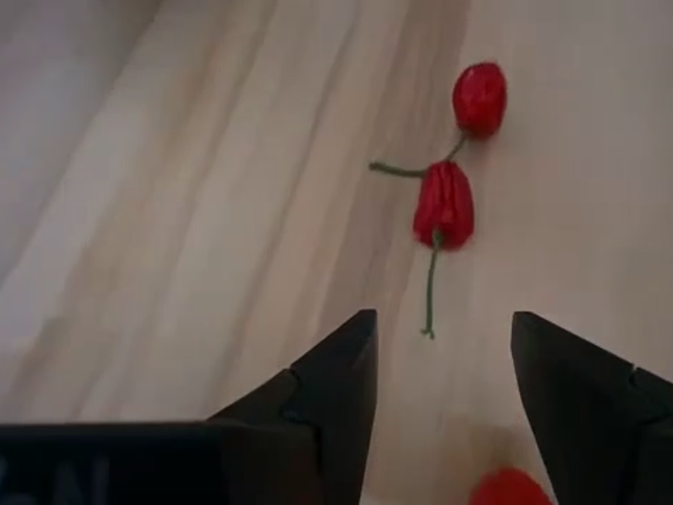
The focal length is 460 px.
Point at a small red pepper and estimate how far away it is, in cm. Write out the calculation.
Position in the image: (480, 86)
Edges: (478, 63), (478, 138)
Size in pixels = 138 - 63 = 75 px
True size ≈ 2.6 cm
Distance from the camera = focal length * true size / size in pixels = 460 * 2.6 / 75 = 15.9 cm
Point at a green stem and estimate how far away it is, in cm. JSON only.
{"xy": [426, 330], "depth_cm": 14.9}
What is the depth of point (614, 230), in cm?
16.3
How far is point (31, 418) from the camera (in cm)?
14.0
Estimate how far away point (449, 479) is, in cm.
13.1
